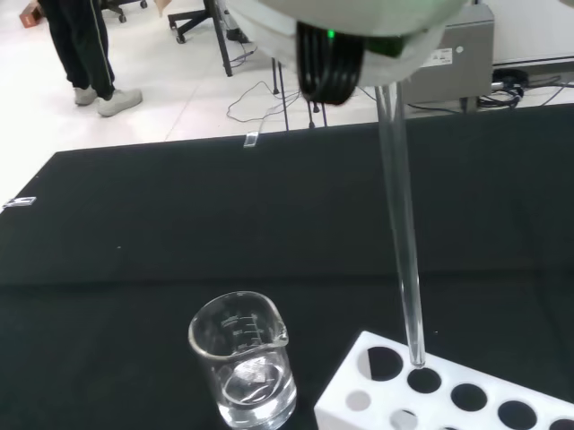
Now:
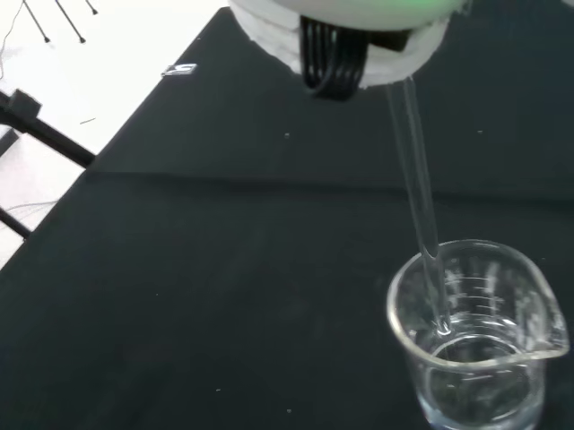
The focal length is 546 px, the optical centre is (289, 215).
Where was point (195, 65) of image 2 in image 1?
[35, 198]
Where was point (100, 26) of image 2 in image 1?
out of view
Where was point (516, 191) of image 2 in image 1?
[282, 274]
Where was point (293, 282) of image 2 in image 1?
[128, 354]
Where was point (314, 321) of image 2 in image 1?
[145, 378]
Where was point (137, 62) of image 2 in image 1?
out of view
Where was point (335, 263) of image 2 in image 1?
[161, 336]
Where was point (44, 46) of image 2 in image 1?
out of view
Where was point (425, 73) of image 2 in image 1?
[223, 200]
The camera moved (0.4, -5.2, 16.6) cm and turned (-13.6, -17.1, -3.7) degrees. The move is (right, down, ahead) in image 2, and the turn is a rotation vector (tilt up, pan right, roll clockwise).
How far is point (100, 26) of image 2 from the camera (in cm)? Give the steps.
Same point in image 1: out of view, so can't triangulate
Depth ≈ 293.4 cm
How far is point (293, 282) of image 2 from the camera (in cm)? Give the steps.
Same point in image 1: (128, 354)
Lens distortion: small
Corrected for the turn = (128, 354) rotated by (13.6, 17.1, 3.7) degrees = (294, 213)
Disparity in y = 213 - 282 = -69 px
Pixels from centre = 213 - 215 = -2 px
Depth = (focal length * move down - pixels from centre * move ahead) / disparity = (546 * (-5.2) - (-2) * 16.6) / (-69) = (-2839.2 - (-33.2)) / (-69) = -2806 / (-69) = 40.7 cm
